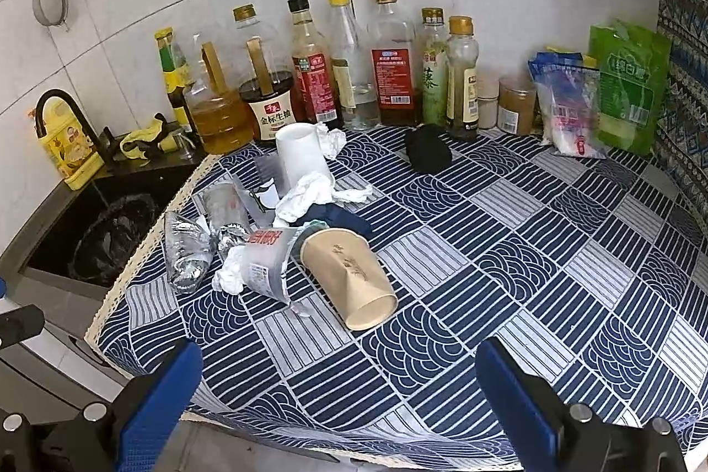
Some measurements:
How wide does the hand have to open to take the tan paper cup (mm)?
58 millimeters
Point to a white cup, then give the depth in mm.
300,153, 412 millimeters
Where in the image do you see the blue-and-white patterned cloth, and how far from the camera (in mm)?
534,269, 318 millimeters
